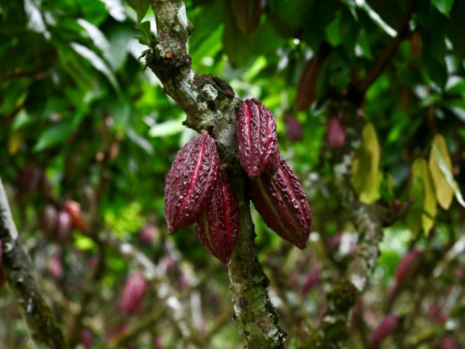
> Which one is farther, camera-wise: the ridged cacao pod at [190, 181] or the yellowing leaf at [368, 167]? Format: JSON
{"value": "yellowing leaf"}
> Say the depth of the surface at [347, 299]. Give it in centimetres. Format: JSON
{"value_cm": 207.1}
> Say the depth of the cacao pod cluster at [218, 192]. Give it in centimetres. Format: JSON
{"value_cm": 138.0}
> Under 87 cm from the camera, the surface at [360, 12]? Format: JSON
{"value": false}
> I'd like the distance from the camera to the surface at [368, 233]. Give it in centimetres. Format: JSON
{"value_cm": 219.4}
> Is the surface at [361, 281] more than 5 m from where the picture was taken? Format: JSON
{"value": false}
